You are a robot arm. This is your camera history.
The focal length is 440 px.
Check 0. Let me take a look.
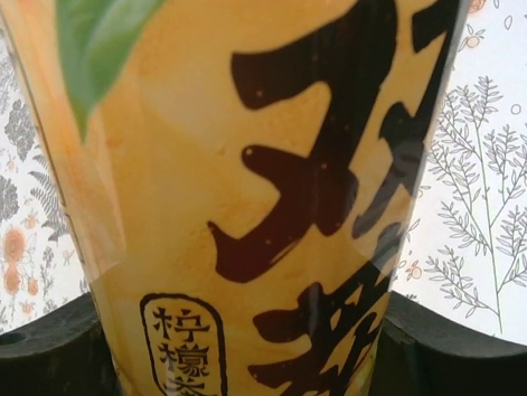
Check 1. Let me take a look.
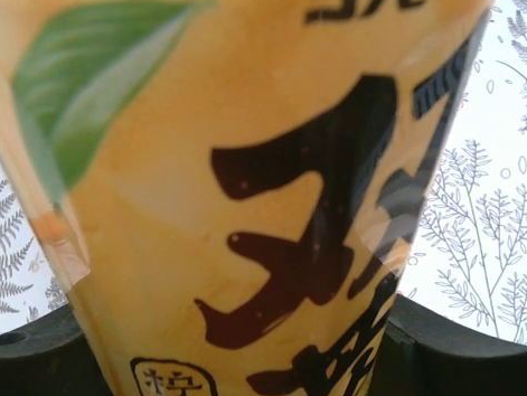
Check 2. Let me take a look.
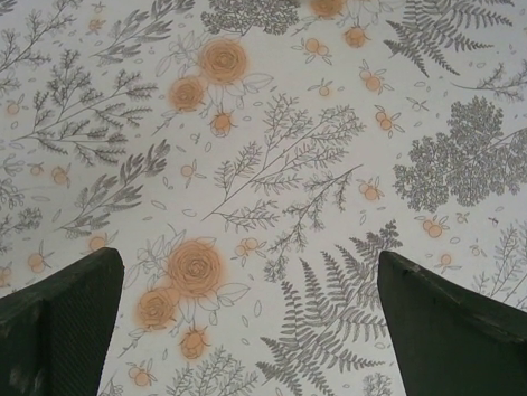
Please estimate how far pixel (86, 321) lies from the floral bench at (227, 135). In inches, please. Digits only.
9.9
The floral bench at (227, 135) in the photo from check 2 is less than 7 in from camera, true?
nope
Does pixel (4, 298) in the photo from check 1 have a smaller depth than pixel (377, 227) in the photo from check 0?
nope
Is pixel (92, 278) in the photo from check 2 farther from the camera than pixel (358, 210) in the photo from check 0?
yep
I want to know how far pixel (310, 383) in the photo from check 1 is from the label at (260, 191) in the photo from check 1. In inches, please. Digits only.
1.5
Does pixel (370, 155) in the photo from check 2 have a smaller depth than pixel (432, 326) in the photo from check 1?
nope
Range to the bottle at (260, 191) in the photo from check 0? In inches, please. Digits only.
2.1
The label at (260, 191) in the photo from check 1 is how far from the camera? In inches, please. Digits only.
2.0
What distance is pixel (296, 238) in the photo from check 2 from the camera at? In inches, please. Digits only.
13.8
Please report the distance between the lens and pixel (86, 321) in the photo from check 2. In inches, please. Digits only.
4.7
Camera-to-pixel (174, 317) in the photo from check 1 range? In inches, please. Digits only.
2.3
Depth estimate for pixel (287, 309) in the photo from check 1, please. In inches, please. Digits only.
2.4
